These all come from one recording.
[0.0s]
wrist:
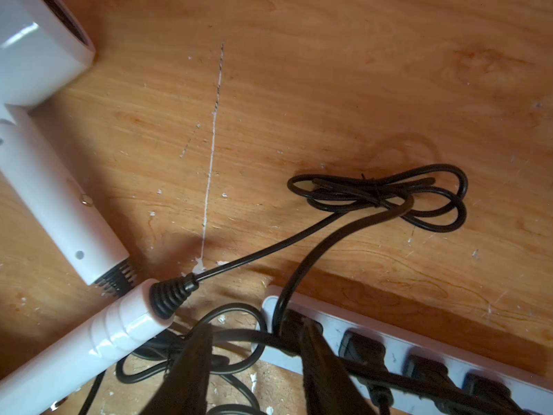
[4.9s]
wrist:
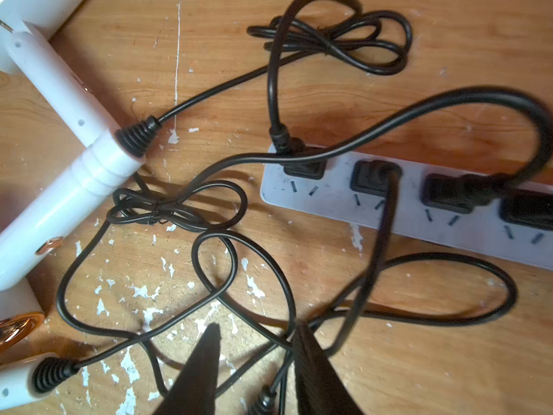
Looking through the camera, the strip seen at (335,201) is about 160 millimetres away.
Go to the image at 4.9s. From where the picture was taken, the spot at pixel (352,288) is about 181 millimetres away.
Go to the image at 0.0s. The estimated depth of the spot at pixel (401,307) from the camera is 198 millimetres.
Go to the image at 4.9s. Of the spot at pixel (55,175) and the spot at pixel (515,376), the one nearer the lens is the spot at pixel (515,376).
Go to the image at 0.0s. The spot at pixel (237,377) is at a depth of 194 millimetres.
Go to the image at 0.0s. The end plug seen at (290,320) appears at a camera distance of 169 millimetres.
